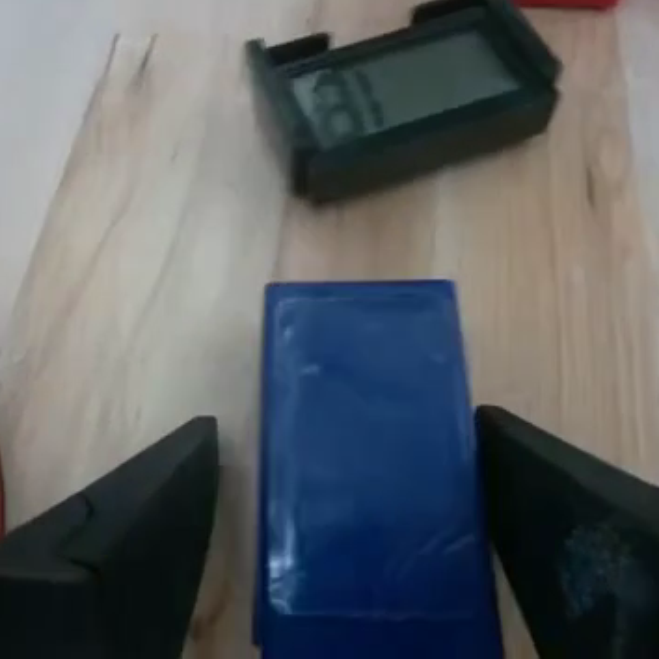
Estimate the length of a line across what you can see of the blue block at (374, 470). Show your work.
Actual size ≈ 2.9 cm
Endpoints: (261, 470), (477, 470)
Size in pixels = 477 - 261 = 216 px
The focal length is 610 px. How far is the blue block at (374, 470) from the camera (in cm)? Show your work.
Depth = focal length · actual size / size in pixels = 610 · 2.9 / 216 = 8.2 cm
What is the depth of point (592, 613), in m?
0.072
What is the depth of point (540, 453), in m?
0.085
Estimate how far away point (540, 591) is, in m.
0.083
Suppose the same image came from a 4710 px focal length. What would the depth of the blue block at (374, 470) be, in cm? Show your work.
Depth = focal length · actual size / size in pixels = 4710 · 2.9 / 216 = 63.2 cm
